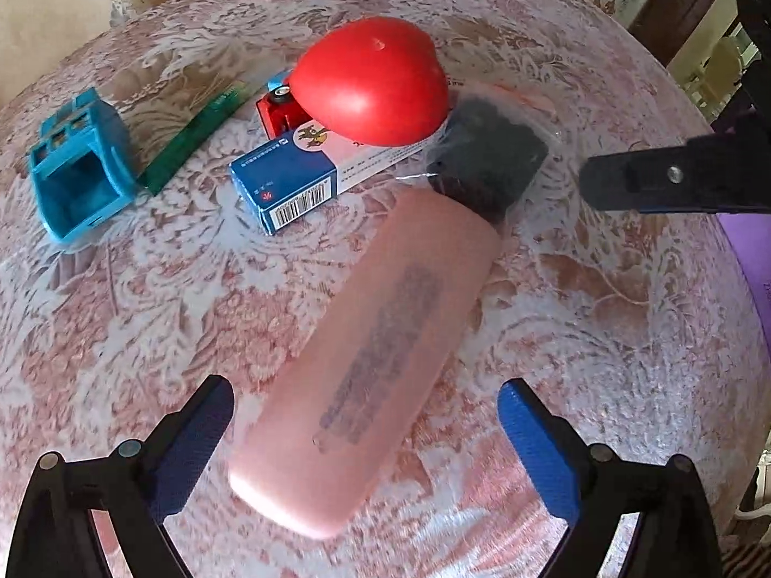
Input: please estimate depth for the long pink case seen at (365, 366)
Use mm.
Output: I'd estimate 107 mm.
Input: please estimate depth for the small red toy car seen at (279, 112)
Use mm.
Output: I'd estimate 141 mm.
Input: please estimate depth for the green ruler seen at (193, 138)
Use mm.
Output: I'd estimate 158 mm.
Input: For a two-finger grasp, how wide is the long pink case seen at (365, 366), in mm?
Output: Looks like 45 mm.
